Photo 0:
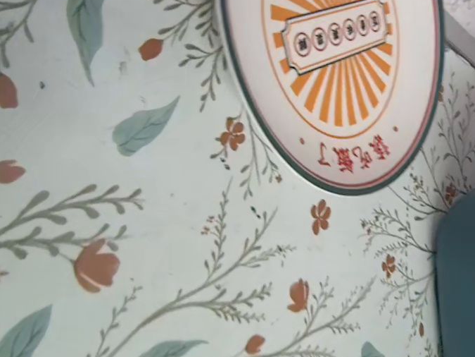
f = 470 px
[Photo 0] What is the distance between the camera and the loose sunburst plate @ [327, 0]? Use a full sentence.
From the lens, the loose sunburst plate @ [327, 0] is about 242 mm away.

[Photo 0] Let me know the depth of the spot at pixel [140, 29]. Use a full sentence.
The distance between the camera and the spot at pixel [140, 29] comes out to 189 mm.

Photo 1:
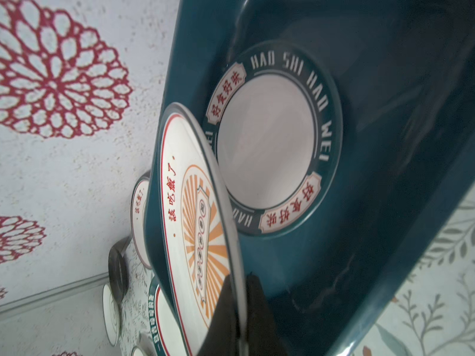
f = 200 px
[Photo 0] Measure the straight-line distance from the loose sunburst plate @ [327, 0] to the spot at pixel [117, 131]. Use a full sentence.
The vector from the loose sunburst plate @ [327, 0] to the spot at pixel [117, 131] has a length of 127 mm.

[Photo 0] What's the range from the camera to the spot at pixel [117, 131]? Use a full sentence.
From the look of it, the spot at pixel [117, 131] is 186 mm from the camera.

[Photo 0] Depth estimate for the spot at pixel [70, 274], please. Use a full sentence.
The spot at pixel [70, 274] appears at a camera distance of 180 mm.

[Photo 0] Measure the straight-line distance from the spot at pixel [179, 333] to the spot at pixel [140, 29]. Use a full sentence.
The distance from the spot at pixel [179, 333] to the spot at pixel [140, 29] is 114 mm.

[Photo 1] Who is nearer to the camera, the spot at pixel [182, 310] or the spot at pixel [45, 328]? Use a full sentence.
For the spot at pixel [182, 310] versus the spot at pixel [45, 328], closer to the camera is the spot at pixel [182, 310].

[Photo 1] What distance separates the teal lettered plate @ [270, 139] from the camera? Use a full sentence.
The image puts the teal lettered plate @ [270, 139] at a depth of 192 mm.

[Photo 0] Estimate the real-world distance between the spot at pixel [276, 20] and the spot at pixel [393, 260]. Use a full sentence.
The Euclidean distance from the spot at pixel [276, 20] to the spot at pixel [393, 260] measures 165 mm.

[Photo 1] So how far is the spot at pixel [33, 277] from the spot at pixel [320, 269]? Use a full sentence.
The actual distance between the spot at pixel [33, 277] and the spot at pixel [320, 269] is close to 770 mm.

